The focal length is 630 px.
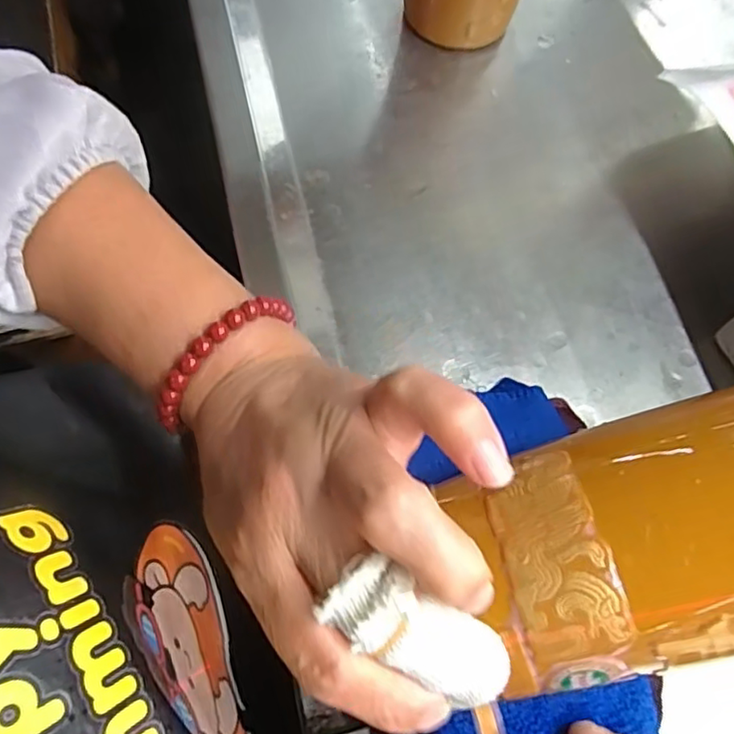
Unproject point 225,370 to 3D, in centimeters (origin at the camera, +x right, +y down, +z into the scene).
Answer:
(-5.1, 0.1, 22.8)

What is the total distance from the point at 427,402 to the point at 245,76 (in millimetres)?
422

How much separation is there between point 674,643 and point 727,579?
2.5cm

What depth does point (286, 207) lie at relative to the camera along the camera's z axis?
60.3 centimetres

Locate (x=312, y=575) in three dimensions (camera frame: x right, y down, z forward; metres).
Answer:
(-0.015, 0.058, 0.173)

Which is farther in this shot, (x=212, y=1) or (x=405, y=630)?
(x=212, y=1)

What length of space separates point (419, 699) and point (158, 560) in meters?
0.150

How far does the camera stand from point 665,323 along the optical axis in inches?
14.15

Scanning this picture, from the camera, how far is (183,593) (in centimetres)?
29.4

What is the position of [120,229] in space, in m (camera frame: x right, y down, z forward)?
(-0.096, -0.053, 0.244)

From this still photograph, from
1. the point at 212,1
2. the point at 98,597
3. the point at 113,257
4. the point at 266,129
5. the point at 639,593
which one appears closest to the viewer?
the point at 639,593

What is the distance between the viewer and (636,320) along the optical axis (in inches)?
14.13

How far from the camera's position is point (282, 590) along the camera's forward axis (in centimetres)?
17.2

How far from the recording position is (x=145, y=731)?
20.3 cm

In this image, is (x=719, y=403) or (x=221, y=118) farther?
(x=221, y=118)

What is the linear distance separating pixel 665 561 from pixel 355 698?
98 mm

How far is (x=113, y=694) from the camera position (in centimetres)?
20.0

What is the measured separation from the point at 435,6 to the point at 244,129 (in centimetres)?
19.8

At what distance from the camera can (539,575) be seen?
7.53 inches

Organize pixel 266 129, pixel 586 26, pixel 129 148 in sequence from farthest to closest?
pixel 266 129
pixel 586 26
pixel 129 148

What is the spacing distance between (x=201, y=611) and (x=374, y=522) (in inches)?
7.49

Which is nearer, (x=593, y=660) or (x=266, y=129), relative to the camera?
(x=593, y=660)

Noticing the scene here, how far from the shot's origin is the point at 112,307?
9.34 inches
